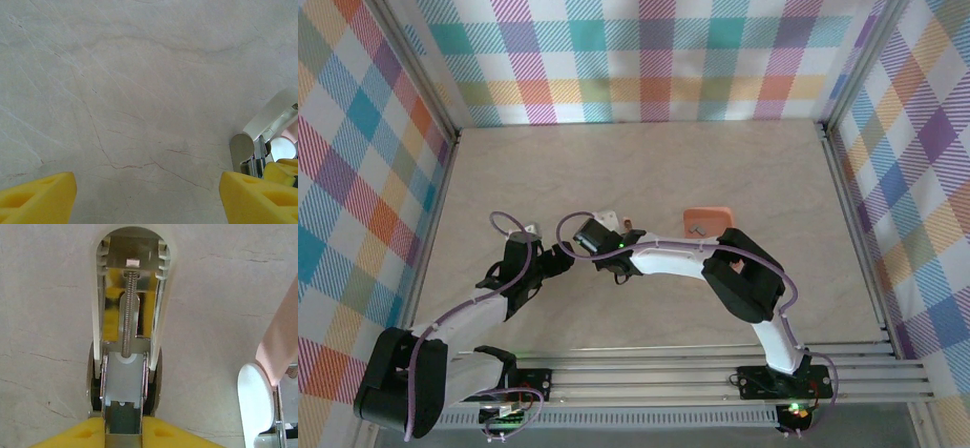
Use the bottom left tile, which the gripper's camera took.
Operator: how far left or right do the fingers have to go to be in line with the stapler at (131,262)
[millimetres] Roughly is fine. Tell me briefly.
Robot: Roughly 2 millimetres to the right.
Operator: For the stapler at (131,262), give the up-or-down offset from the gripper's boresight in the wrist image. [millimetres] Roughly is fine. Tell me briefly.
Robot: 55 millimetres up in the tool frame.
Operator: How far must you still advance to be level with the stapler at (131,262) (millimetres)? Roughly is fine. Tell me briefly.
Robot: Something like 7 millimetres.
